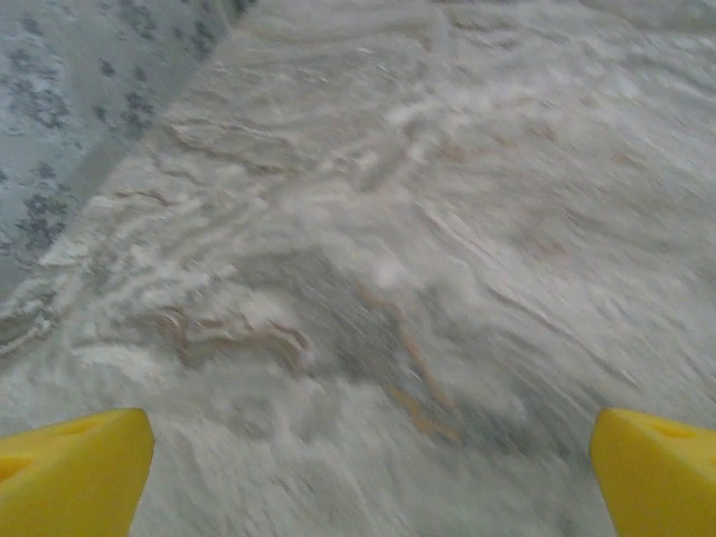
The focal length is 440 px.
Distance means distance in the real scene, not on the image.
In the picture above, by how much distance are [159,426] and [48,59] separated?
265mm

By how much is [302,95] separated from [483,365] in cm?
20.3

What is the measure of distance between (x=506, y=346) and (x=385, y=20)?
0.263 metres

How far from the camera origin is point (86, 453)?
2.92 inches

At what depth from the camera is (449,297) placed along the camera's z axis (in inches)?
6.69

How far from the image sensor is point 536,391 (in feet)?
0.470

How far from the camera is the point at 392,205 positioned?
0.204m

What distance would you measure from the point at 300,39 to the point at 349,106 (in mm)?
104

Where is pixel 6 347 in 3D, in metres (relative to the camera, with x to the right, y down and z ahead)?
(-0.160, 0.035, 0.194)

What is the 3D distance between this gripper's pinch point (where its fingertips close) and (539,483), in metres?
0.067

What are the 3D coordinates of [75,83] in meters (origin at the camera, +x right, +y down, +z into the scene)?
(-0.200, -0.129, 0.301)

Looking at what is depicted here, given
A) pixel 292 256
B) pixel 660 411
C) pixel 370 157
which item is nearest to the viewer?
pixel 660 411

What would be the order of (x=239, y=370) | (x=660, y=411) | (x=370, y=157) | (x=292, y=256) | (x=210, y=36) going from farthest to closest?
(x=210, y=36) > (x=370, y=157) > (x=292, y=256) > (x=239, y=370) > (x=660, y=411)

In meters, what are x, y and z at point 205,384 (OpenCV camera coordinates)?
(-0.060, 0.044, 0.166)

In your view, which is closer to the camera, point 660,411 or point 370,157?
point 660,411

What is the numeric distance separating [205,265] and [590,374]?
0.534ft

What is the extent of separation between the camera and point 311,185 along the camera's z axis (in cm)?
22.2

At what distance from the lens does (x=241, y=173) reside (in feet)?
0.780

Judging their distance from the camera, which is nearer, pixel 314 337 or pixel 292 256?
pixel 314 337

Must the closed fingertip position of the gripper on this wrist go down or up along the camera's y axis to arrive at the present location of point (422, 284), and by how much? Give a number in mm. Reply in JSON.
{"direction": "up", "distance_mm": 29}

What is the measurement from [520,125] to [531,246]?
0.078m

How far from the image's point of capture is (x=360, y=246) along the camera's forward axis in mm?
193

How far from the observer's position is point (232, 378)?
0.543ft

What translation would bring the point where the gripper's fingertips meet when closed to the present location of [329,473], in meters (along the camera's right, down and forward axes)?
(-0.012, 0.030, 0.046)

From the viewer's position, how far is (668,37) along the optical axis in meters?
0.244

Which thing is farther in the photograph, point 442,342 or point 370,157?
point 370,157

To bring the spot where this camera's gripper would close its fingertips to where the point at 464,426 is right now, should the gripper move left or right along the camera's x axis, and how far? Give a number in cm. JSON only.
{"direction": "right", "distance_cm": 3.1}
